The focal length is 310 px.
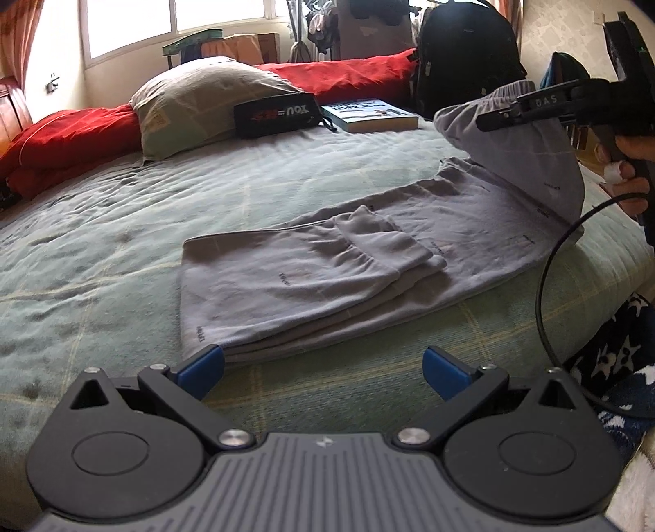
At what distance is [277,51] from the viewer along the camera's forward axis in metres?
1.54

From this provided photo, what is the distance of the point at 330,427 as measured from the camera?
6.37 inches

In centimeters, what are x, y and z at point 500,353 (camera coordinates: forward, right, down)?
(19.3, 12.9, 5.6)

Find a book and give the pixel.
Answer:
(370, 114)

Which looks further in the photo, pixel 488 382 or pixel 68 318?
pixel 68 318

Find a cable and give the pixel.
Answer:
[539, 298]

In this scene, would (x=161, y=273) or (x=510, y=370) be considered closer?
(x=510, y=370)

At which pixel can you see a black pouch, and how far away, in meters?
(276, 112), 0.634 meters

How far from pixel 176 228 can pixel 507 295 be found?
0.35 m

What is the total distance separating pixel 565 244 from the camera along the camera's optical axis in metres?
0.27

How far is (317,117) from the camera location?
2.178 ft

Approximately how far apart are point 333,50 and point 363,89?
112.1cm

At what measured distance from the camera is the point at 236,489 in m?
0.05

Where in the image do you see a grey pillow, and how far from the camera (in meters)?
(201, 102), 0.604 meters

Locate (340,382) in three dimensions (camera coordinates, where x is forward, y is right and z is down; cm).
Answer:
(18.1, 1.0, 6.5)

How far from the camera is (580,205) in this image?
20.1 centimetres

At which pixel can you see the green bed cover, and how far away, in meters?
[102, 228], 0.337 meters

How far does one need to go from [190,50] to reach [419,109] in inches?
59.08

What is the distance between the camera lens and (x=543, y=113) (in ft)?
0.54

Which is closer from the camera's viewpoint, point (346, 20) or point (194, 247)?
point (194, 247)

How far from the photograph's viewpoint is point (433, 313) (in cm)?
21.7

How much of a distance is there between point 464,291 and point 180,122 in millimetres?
684
